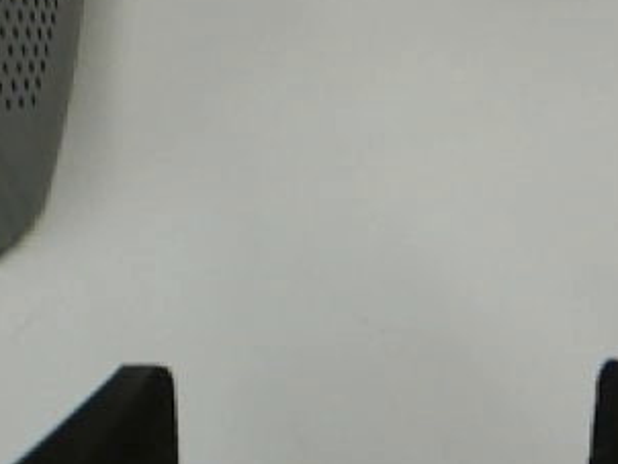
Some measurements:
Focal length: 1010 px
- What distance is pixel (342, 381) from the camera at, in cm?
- 40.1 centimetres.
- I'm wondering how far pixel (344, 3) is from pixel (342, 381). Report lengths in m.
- 0.214 metres.
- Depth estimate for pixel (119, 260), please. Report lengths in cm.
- 44.6 centimetres.
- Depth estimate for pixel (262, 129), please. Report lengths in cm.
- 47.8 centimetres.
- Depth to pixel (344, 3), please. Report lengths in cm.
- 51.9 centimetres.
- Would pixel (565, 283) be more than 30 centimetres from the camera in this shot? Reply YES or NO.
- YES.
